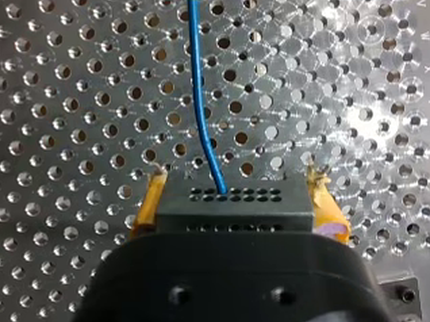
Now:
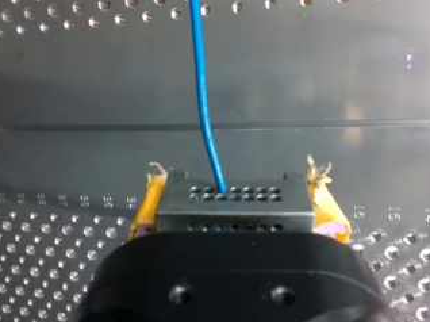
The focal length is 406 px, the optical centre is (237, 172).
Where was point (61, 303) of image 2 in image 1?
out of view
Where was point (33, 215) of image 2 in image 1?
out of view
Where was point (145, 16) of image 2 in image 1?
out of view
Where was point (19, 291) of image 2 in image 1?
out of view
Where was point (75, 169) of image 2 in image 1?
out of view
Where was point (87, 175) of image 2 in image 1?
out of view
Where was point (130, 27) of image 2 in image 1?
out of view
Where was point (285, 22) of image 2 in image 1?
out of view
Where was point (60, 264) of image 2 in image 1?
out of view
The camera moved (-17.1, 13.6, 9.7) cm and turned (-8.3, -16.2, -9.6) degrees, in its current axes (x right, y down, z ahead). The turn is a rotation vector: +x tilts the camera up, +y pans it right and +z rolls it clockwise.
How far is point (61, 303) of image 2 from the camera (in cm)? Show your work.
Same point in image 1: out of view, so can't triangulate
Depth ≈ 37.3 cm
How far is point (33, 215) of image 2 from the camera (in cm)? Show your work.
Same point in image 1: out of view, so can't triangulate
Depth ≈ 36.0 cm
